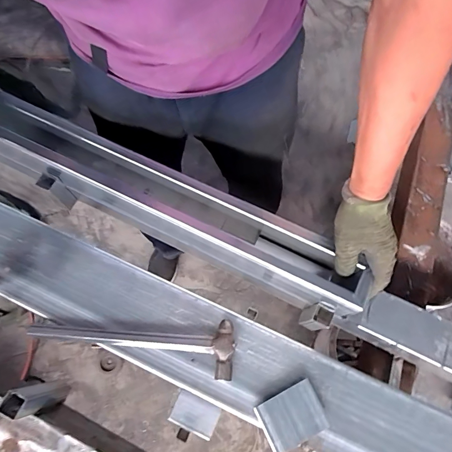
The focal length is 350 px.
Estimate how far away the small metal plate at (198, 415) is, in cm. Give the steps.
Edge pixels: (173, 404), (216, 425)
Actual size parallel to the image plane ~ 7.8 cm
Size in the image = sqrt((216 - 173)**2 + (425 - 404)**2) = 48 px
Distance = focal length * actual size / size in the image = 350 * 7.8 / 48 = 56.9 cm
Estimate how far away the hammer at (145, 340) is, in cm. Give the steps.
Edge pixels: (28, 333), (233, 333)
Actual size parallel to the image plane ~ 34.7 cm
Size in the image = 233 - 28 = 205 px
Distance = focal length * actual size / size in the image = 350 * 34.7 / 205 = 59.2 cm
